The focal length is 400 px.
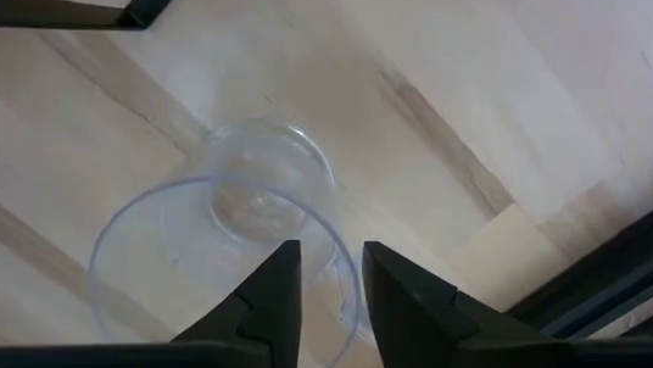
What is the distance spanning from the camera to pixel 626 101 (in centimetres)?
17.5

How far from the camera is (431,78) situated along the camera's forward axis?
0.555ft

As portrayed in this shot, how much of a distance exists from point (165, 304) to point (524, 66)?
0.20 m

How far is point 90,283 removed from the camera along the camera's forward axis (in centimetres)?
19.9

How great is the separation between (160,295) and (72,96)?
105 millimetres

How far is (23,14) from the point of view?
0.10m

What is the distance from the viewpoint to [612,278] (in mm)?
185

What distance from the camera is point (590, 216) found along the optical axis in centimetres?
19.3

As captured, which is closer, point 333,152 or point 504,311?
point 333,152

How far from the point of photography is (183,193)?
18.0cm

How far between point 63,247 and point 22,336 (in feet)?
0.23

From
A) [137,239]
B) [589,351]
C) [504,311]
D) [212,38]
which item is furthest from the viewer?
[504,311]

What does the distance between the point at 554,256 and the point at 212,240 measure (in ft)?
0.55

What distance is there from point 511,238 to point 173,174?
0.535 feet

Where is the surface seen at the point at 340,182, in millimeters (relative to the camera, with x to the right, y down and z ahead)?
(6, -1, 183)

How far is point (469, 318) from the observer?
2.65 inches

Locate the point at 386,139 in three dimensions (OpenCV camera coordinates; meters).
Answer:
(0.026, -0.020, 0.177)

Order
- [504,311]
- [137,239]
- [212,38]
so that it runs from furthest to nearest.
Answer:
[504,311]
[137,239]
[212,38]

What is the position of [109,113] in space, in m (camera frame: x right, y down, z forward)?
(-0.096, -0.031, 0.169)

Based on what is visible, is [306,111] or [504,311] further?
[504,311]

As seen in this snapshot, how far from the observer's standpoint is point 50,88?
164mm

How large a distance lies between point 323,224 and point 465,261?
0.07 metres
